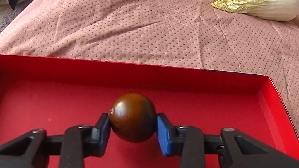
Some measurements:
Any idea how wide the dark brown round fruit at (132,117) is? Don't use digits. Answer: thirty-two millimetres
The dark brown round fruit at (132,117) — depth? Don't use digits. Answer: one hundred thirty-five millimetres
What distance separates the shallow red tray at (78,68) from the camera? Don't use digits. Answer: two hundred two millimetres
